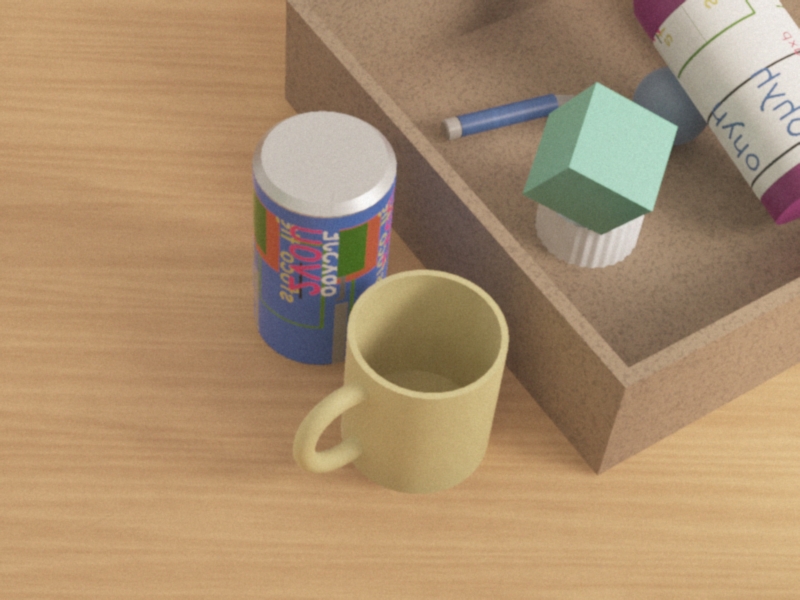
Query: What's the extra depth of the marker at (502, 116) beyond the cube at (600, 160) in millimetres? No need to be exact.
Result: 127 millimeters
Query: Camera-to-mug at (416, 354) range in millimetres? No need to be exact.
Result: 753 millimeters
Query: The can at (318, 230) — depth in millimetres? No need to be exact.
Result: 679 millimeters
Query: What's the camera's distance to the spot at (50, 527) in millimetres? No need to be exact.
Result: 699 millimeters
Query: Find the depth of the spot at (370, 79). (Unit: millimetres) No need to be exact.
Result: 791 millimeters
